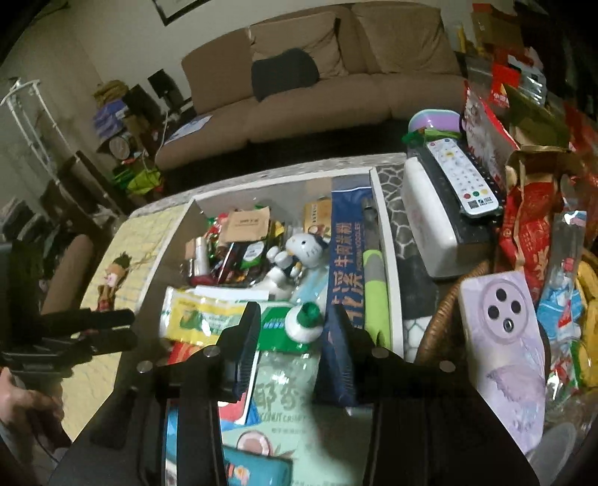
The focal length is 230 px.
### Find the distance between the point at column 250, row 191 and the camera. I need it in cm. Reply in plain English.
I'd say 35 centimetres.

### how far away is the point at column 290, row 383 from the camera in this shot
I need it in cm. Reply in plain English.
About 18 centimetres from the camera.

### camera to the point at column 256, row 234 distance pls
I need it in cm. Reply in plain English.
31 centimetres.

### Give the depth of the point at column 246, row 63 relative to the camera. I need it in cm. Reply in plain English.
Looks like 104 centimetres.

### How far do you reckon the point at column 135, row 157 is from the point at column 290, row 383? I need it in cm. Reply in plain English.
It comes to 173 centimetres.

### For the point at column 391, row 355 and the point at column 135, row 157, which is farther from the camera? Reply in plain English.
It would be the point at column 135, row 157.

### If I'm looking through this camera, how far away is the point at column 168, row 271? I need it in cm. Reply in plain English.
I'd estimate 31 centimetres.

